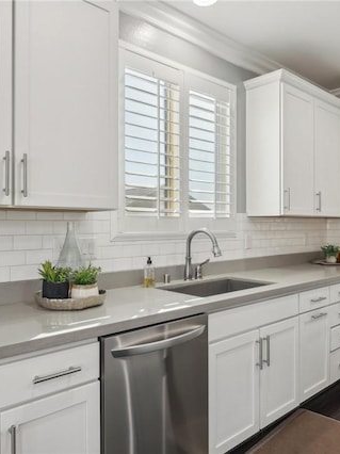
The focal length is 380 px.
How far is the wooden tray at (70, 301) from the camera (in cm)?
172.0
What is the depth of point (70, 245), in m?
1.953
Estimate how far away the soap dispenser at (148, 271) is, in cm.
241.0
